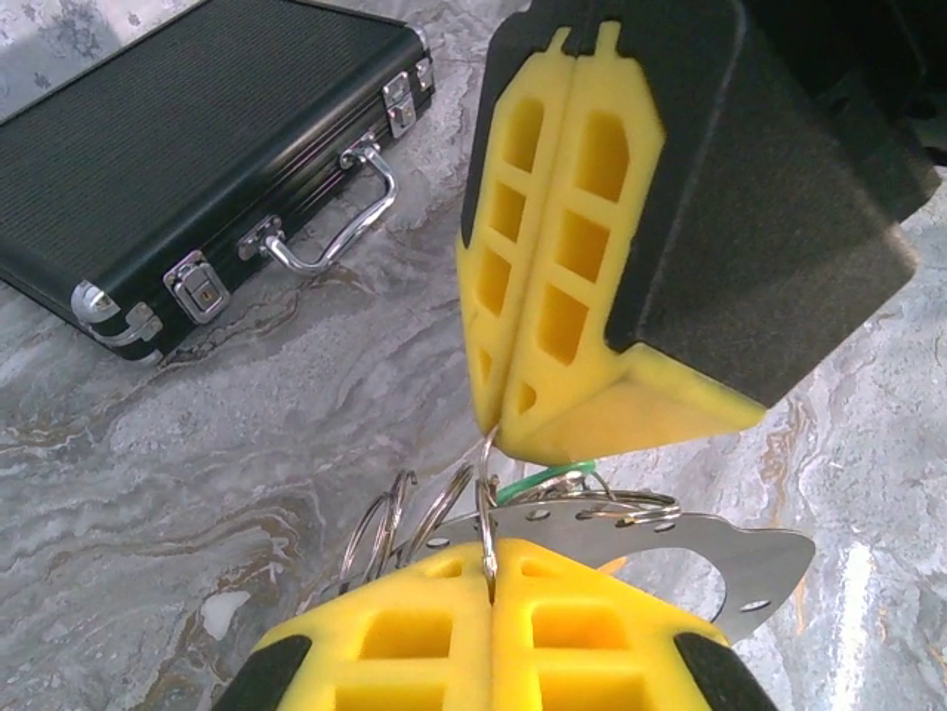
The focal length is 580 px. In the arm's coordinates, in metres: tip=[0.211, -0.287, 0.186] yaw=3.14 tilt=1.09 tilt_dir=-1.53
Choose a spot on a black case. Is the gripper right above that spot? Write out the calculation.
Black case: pixel (166, 171)
Where the gripper would land: (527, 701)
Offset right in the picture: about -0.196 m
Offset up in the picture: about 0.261 m
Picture right, in the arm's axes = (cos(yaw), sin(yaw)) = (cos(3.14), sin(3.14)) = (-1.000, 0.002)
Picture up, in the arm's axes = (-sin(yaw), cos(yaw)) = (-0.002, -1.000)
Move = offset right * picture right + offset up * picture up = -0.196 * (-1.000, 0.002) + 0.261 * (-0.002, -1.000) = (0.195, -0.261) m
New position = tip + move = (0.211, -0.287) + (0.195, -0.261) = (0.406, -0.548) m
Length of the move = sqrt(0.195^2 + (-0.261)^2) = 0.326 m
Lined up (within 0.02 m)? 0.326 >= 0.02, so no
